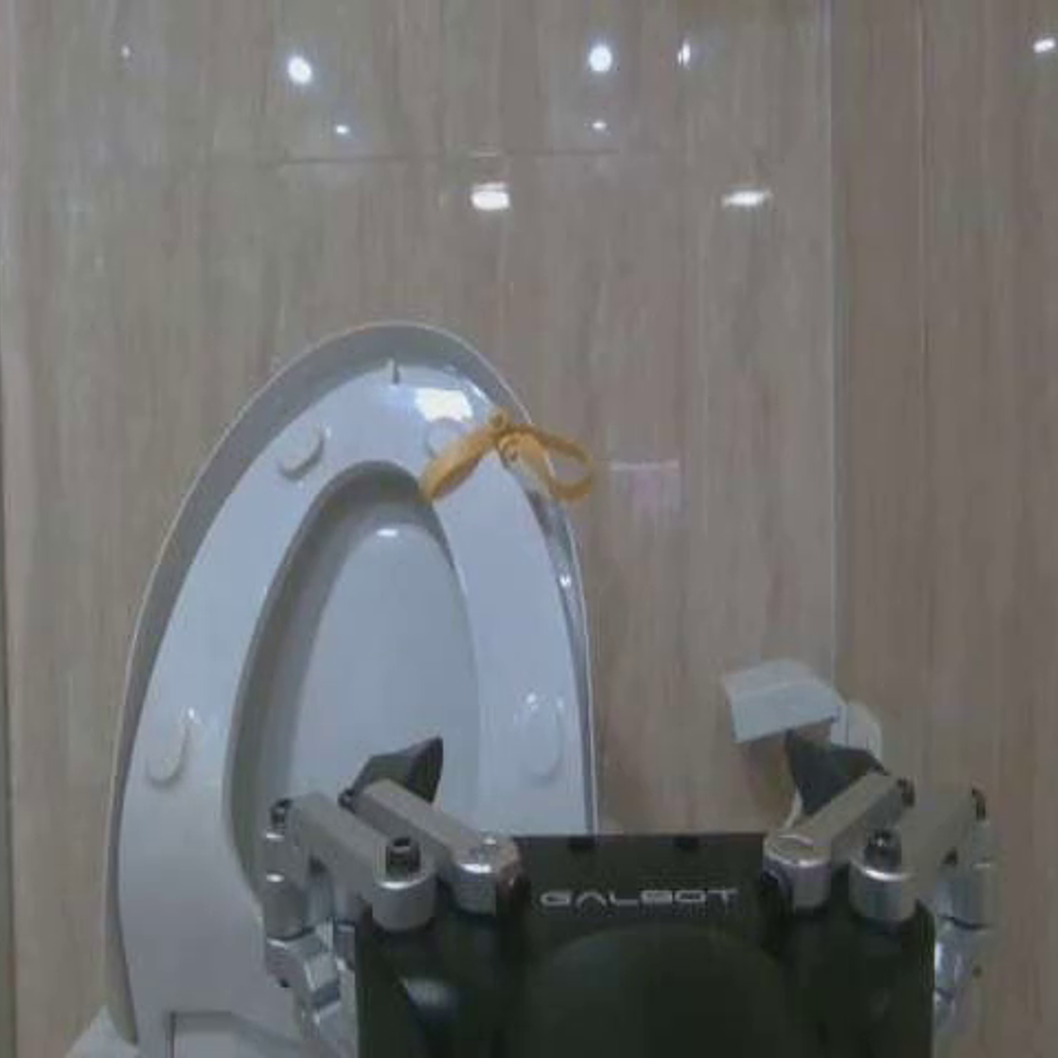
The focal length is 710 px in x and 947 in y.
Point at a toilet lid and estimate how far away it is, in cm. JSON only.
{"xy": [336, 618], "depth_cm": 64.3}
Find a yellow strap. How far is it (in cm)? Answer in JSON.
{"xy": [519, 441], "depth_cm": 61.1}
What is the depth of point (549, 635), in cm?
57.2
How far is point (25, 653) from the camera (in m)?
0.904
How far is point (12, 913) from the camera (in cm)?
88.6
